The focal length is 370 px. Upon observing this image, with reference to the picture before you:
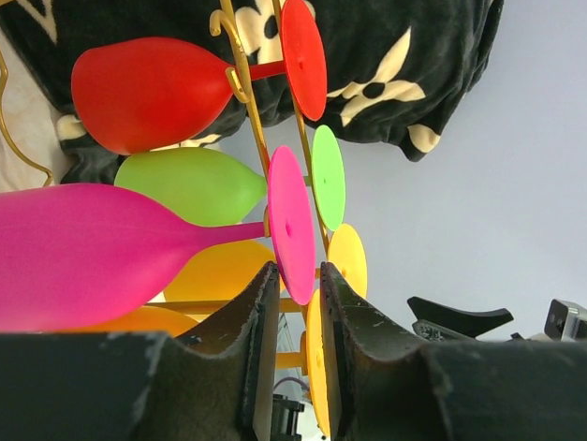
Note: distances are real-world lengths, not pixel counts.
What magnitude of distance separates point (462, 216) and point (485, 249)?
0.082 metres

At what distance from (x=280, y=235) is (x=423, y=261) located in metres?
0.673

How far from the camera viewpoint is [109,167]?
472mm

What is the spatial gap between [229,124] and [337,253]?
0.345m

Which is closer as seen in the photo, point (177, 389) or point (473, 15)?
point (177, 389)

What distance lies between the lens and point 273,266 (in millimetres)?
140

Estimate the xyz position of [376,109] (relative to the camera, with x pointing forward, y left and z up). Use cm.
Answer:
(57.0, -13.0, 17.4)

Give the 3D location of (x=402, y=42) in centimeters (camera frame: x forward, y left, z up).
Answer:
(46.4, -13.9, 22.7)

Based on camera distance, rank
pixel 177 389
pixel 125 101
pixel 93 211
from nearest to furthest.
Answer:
1. pixel 177 389
2. pixel 93 211
3. pixel 125 101

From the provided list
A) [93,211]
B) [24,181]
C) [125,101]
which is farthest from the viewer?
[24,181]

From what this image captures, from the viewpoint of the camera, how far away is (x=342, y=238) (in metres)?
0.279

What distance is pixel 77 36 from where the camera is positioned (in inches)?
14.90

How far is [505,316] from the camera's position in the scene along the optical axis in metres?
0.428

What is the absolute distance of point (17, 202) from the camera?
129 mm

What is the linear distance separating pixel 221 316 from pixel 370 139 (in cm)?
57.4

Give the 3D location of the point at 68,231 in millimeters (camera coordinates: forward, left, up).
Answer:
(127, 78, -4)

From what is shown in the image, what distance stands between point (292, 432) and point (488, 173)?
1.822ft

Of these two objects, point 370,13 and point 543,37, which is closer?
point 370,13

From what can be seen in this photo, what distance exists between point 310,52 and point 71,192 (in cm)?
17.6

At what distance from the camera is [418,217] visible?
72.0 cm

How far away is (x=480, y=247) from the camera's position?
0.705 meters

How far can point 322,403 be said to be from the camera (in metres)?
0.184
